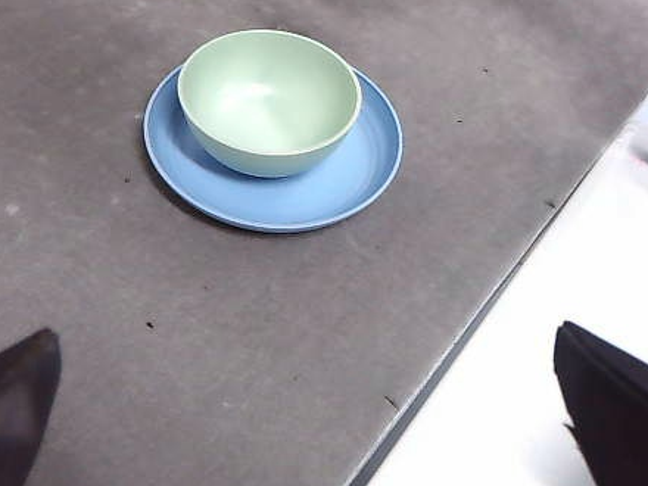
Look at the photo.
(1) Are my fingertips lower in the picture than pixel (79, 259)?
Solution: Yes.
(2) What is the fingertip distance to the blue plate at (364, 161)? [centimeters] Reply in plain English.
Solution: Distance from the fingertips to the blue plate at (364, 161): 41.2 cm.
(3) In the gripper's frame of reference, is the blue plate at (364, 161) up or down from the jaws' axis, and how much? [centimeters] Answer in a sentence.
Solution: It's 9.8 cm down in the gripper's frame.
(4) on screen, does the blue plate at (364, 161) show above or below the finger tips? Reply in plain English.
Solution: The blue plate at (364, 161) appears above the finger tips in the photo.
